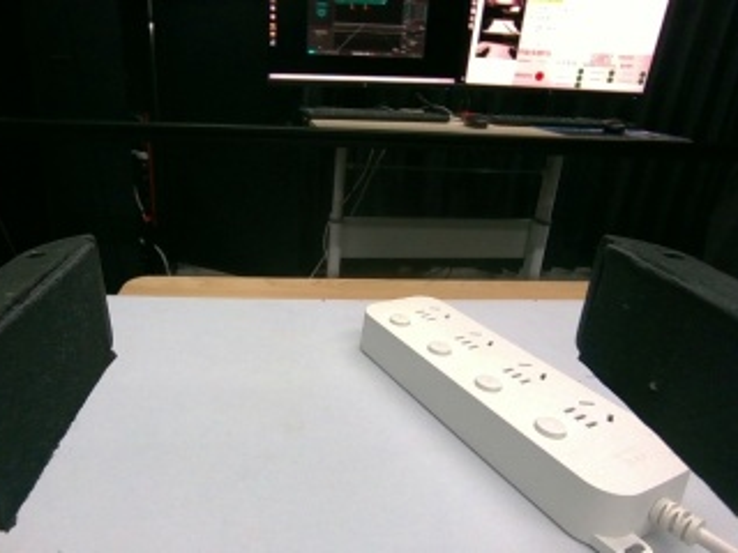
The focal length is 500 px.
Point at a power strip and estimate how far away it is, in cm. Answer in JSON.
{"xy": [566, 443], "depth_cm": 23.9}
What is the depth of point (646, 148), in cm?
122.2
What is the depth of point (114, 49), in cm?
132.7
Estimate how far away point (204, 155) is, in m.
2.06
